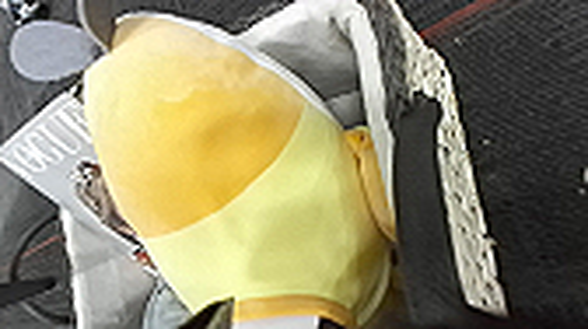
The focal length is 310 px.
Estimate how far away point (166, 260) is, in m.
0.170
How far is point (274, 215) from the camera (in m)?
0.159
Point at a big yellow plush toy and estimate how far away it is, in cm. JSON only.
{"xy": [243, 180], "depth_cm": 15.3}
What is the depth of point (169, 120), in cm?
14.0
